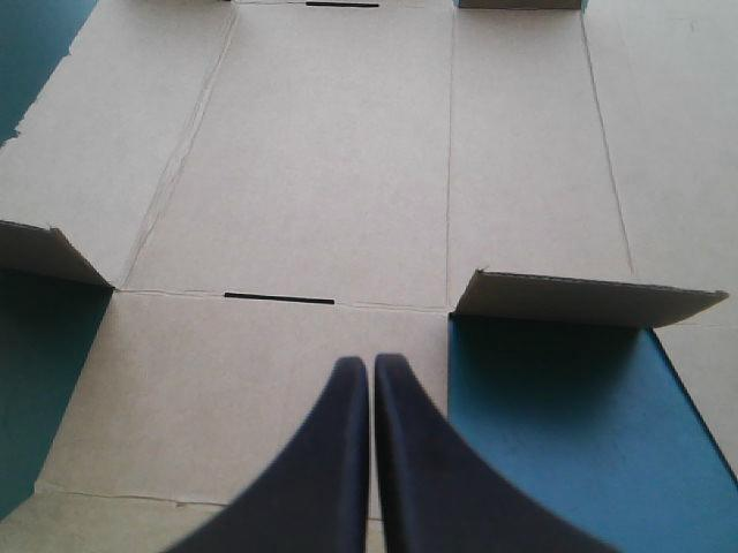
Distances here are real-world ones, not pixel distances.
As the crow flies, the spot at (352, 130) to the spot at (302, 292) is 12.8 cm.
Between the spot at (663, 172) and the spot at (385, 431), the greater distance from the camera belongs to the spot at (663, 172).
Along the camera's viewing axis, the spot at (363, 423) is 9.1 cm out.
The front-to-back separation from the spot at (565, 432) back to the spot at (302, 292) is 4.6 cm.
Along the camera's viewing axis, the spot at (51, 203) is 34.1 cm out.
